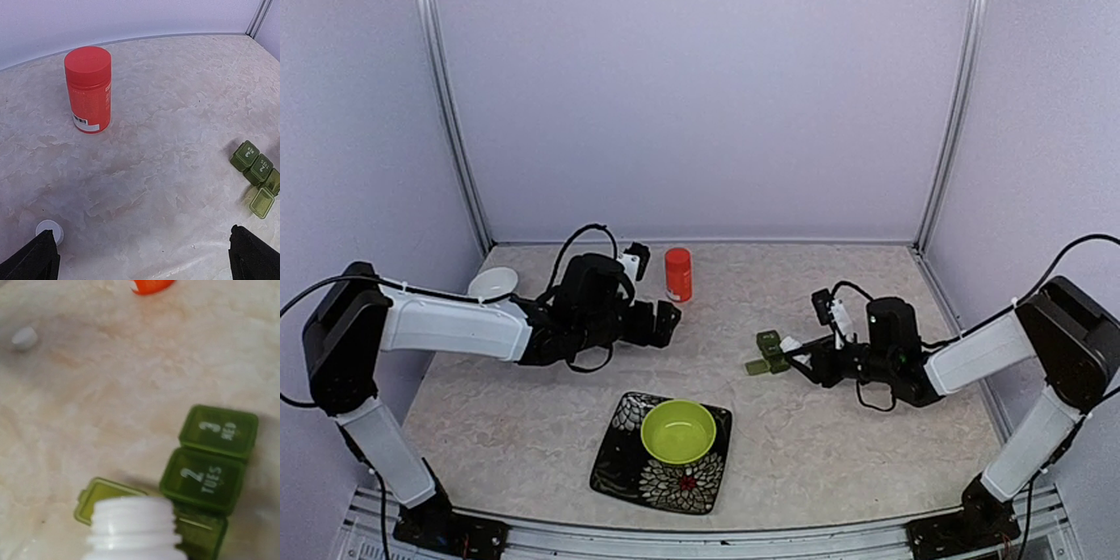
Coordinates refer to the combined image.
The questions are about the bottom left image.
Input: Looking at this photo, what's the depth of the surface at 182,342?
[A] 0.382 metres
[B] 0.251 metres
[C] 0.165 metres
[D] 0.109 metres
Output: [B]
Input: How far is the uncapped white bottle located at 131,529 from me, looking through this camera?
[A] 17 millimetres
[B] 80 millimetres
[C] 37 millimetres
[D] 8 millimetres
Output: [B]
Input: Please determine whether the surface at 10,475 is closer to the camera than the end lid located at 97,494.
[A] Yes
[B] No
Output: [B]
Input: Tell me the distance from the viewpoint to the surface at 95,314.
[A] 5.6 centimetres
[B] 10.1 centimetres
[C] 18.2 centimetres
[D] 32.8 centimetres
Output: [D]
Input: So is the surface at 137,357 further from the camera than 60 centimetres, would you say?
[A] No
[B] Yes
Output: [A]
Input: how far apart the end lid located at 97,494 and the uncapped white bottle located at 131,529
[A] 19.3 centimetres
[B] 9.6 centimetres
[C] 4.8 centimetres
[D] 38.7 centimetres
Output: [B]
